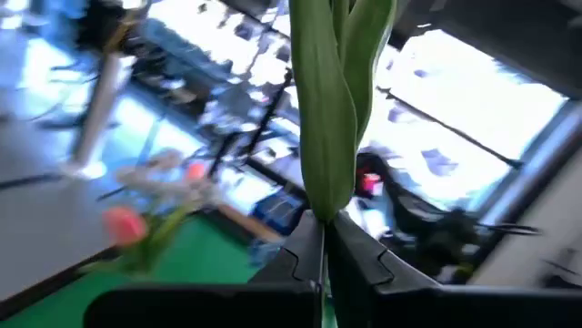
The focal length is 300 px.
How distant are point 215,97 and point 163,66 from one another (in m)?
0.561

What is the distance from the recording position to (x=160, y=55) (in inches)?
102.47

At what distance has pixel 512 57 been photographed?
2.341 metres

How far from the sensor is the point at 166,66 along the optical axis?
2614mm

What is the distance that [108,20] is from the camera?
2.167 meters

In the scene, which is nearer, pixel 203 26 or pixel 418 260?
pixel 418 260

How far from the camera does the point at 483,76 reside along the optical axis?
246.5 centimetres

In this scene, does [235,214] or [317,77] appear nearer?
[317,77]

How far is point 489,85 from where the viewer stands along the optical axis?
2468 millimetres

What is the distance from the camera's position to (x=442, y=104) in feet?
8.403

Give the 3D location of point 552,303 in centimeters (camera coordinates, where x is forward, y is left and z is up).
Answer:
(3.3, -2.9, -1.6)

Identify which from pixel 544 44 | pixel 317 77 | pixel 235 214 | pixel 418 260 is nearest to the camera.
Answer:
pixel 317 77

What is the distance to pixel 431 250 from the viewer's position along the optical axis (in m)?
0.509

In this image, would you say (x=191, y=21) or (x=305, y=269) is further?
(x=191, y=21)

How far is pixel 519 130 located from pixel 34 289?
313.1cm

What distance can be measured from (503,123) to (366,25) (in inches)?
117.90

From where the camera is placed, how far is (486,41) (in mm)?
2357

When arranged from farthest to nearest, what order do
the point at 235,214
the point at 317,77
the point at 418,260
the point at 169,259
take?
1. the point at 235,214
2. the point at 169,259
3. the point at 418,260
4. the point at 317,77

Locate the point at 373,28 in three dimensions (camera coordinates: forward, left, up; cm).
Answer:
(10.6, -2.9, 5.0)

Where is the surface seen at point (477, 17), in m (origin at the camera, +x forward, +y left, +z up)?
(2.338, -1.477, 1.199)

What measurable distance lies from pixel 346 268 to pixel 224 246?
794 mm

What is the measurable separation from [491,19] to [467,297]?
9.884 ft

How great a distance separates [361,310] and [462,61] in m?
2.943
